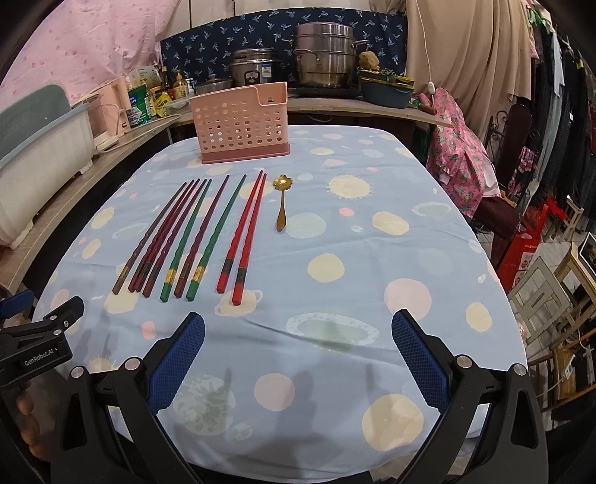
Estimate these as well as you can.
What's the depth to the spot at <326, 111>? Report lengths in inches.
~29.3 in

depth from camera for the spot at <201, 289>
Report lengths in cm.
~21.4 cm

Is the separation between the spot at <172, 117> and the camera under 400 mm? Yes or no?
no

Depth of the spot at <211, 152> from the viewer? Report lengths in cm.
~41.7 cm

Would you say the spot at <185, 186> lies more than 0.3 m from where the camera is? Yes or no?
yes

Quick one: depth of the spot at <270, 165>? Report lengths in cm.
~39.5 cm

